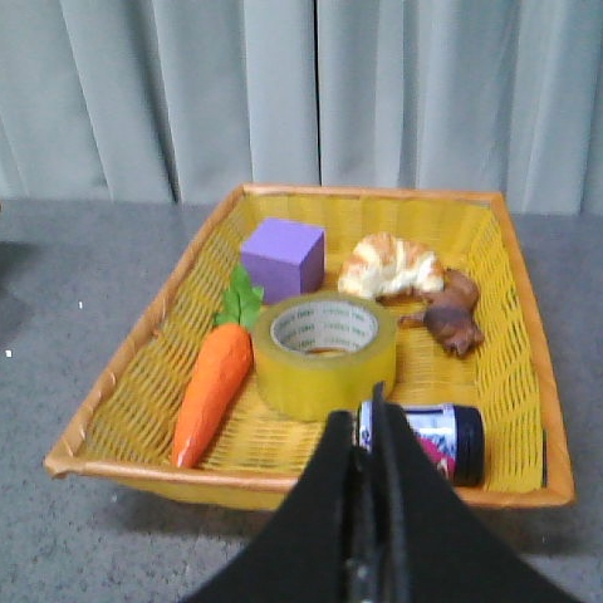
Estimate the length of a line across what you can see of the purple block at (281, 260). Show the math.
Real size ≈ 7.8 cm
Edge pixels: (241, 260), (323, 260)
Size in pixels = 323 − 241 = 82 px
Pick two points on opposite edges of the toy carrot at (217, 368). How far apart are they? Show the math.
Real size ≈ 3.7 cm
Edge pixels: (195, 360), (242, 378)
Size in pixels = √((242 − 195)² + (378 − 360)²) = 50 px
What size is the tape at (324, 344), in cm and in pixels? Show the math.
Real size ≈ 10.2 cm
Edge pixels: (254, 356), (395, 356)
Size in pixels = 395 − 254 = 141 px
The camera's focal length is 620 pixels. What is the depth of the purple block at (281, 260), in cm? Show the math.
Distance from the camera = focal length × real size ÷ size in pixels = 620 × 7.8 ÷ 82 = 59.0 cm
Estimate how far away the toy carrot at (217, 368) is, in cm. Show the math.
Distance from the camera = focal length × real size ÷ size in pixels = 620 × 3.7 ÷ 50 = 45.9 cm
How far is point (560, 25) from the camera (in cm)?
67.5
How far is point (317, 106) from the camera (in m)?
0.755
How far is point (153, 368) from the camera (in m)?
0.449
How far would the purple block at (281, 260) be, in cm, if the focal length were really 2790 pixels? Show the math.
Distance from the camera = focal length × real size ÷ size in pixels = 2790 × 7.8 ÷ 82 = 265.4 cm
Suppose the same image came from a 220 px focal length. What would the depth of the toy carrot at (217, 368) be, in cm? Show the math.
Distance from the camera = focal length × real size ÷ size in pixels = 220 × 3.7 ÷ 50 = 16.3 cm
